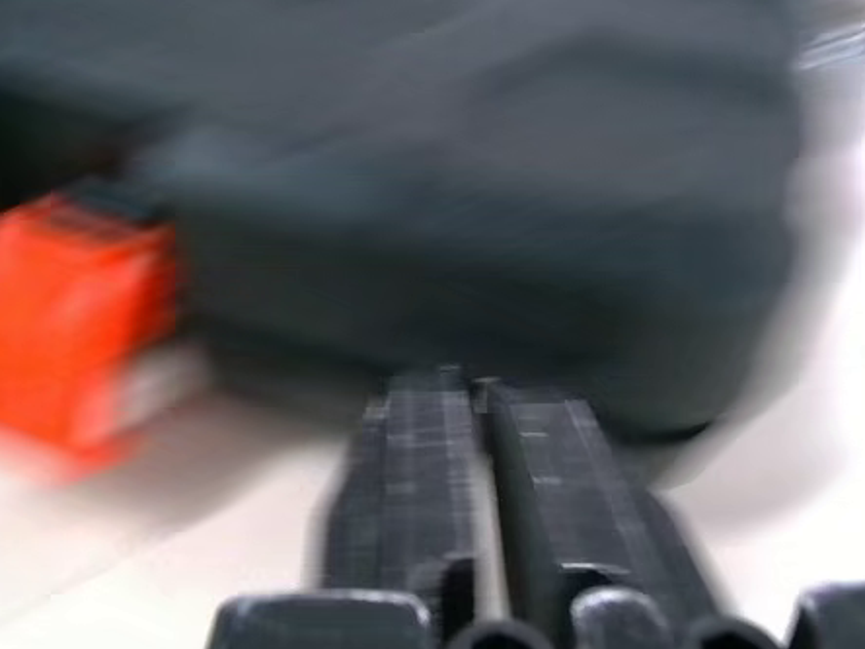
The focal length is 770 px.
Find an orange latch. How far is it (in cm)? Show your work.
Position in the image: (59, 287)
Endpoints: (8, 446), (83, 204)
Span in pixels = √((83 − 8)² + (446 − 204)²) = 253 px
True span ≈ 4.4 cm
Depth = focal length × true span / span in pixels = 770 × 4.4 / 253 = 13.4 cm
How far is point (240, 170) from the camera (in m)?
0.12
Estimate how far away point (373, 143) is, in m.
0.13
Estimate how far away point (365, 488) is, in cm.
7.7
